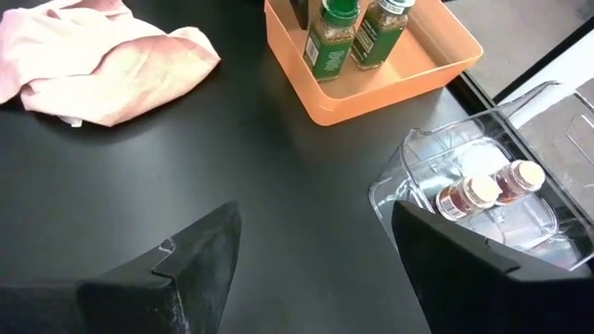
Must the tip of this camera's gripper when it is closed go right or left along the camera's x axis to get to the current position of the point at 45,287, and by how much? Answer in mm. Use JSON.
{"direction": "left", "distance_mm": 40}

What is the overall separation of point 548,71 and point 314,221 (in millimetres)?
1302

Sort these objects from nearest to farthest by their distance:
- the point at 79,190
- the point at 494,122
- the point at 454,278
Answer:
the point at 454,278 → the point at 79,190 → the point at 494,122

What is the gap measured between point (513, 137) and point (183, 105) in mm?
444

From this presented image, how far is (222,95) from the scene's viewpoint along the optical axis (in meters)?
0.388

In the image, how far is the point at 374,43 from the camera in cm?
39.5

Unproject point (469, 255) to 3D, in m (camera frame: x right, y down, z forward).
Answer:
(0.040, 0.020, 0.068)

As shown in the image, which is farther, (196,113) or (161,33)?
(196,113)

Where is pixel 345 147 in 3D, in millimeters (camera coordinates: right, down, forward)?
(65, -23, 383)

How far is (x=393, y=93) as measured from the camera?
384 mm

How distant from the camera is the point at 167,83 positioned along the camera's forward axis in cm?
35.0

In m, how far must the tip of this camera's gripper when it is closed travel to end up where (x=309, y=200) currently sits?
0.238

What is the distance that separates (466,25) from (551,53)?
955 mm

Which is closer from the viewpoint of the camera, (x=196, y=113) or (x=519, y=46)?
(x=196, y=113)

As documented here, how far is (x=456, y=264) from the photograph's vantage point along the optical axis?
72mm

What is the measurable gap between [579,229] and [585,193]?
1.85 inches

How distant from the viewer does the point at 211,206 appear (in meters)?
0.325

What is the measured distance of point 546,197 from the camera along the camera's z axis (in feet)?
1.291

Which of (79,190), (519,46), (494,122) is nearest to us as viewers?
(79,190)

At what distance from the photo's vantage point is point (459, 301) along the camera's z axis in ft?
0.235

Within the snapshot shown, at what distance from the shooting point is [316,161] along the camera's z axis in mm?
368

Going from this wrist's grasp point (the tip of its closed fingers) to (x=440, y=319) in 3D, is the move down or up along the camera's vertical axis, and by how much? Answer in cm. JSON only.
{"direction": "down", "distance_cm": 2.2}

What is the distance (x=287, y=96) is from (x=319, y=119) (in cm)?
5.9

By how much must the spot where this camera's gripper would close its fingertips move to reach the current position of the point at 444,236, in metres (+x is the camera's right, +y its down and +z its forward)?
(0.028, -0.001, -0.032)

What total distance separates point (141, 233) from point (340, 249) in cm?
20.6

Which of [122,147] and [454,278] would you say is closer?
[454,278]

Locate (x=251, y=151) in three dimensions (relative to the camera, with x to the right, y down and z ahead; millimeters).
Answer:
(-50, -17, 360)
